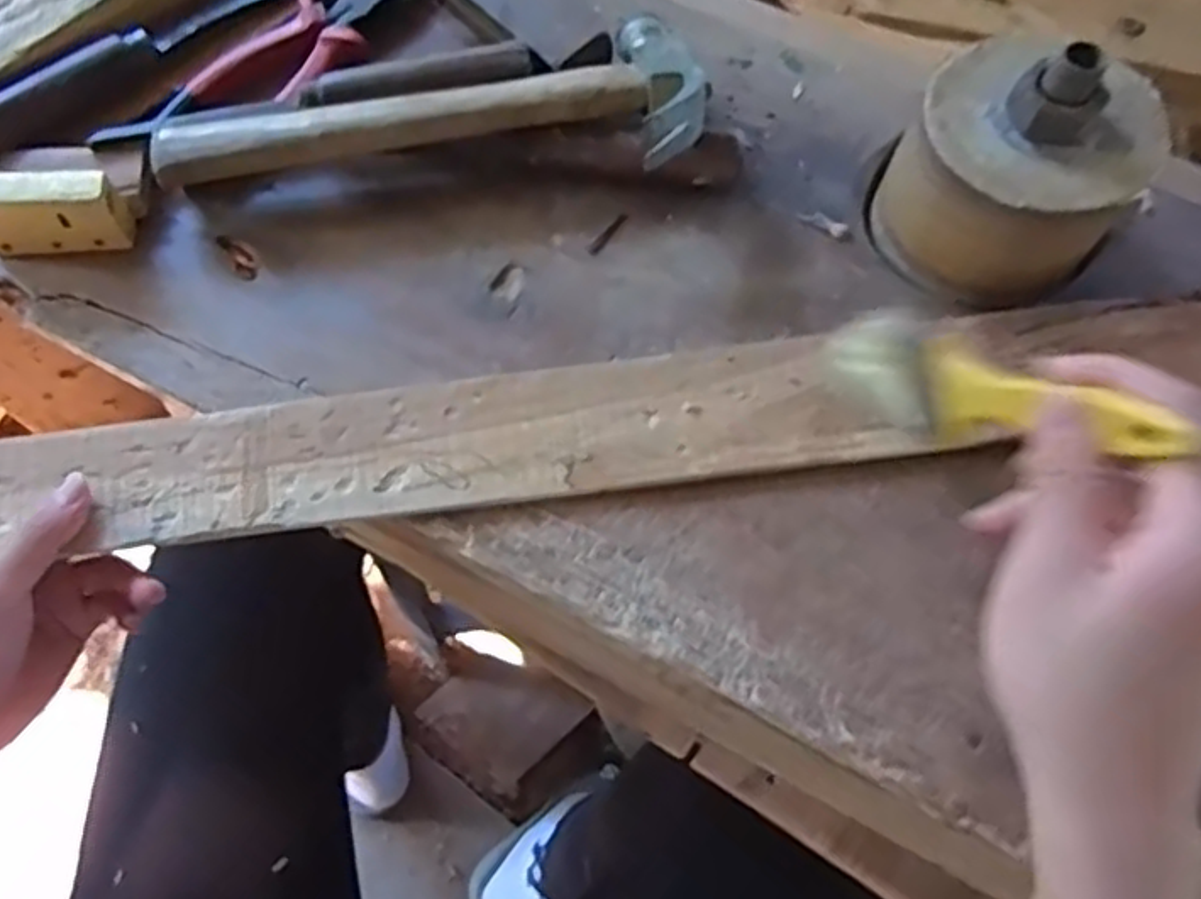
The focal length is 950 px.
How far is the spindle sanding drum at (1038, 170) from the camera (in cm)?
44.1
